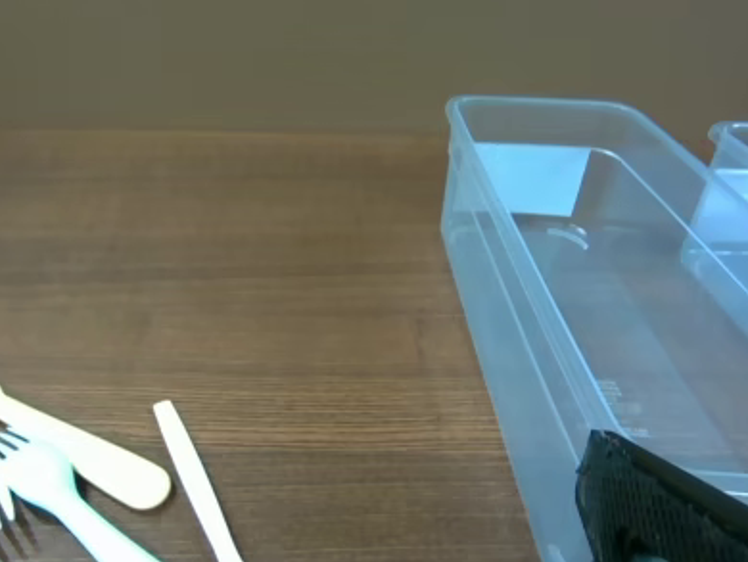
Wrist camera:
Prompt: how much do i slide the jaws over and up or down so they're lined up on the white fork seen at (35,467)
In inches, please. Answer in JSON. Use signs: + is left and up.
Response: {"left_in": 4.2, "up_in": -5.3}

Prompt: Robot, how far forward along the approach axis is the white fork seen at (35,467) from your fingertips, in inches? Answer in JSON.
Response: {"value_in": 5.0}

